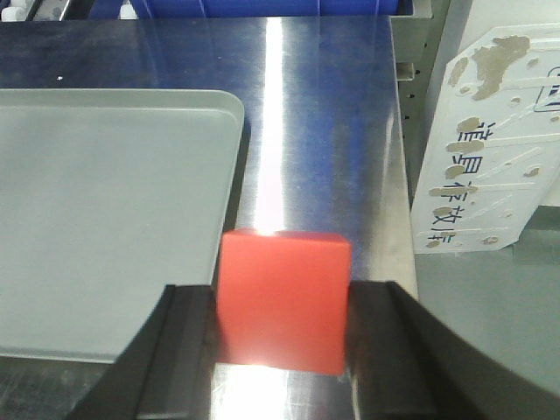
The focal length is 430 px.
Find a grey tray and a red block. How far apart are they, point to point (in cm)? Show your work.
Grey tray: pixel (115, 177), depth ≈ 36.6 cm
Red block: pixel (283, 286), depth ≈ 10.2 cm
Offset in the image plane ≈ 14.1 cm
Depth offset = 36.6 - 10.2 = 26.4 cm
Straight-line distance = √(offset in the image plane² + depth offset²) = √(14.1² + 26.4²) = 29.9 cm
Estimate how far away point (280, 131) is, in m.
0.391
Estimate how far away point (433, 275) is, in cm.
111.1
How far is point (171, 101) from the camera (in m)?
0.406
